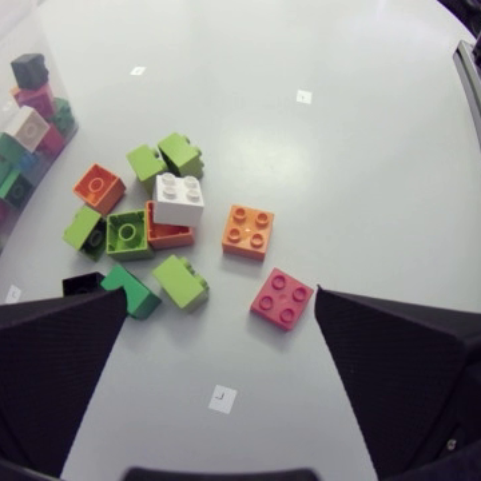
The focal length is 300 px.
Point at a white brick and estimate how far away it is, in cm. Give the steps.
Pixel: (177, 191)
Opposite edges: (154, 197), (203, 201)
Apparent span = sqrt((203 - 154)**2 + (201 - 197)**2) = 49 px
Actual span ~ 3.3 cm
Depth = focal length * actual span / apparent span = 300 * 3.3 / 49 = 20.2 cm
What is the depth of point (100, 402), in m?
0.182
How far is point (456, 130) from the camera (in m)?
0.262
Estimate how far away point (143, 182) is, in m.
0.222
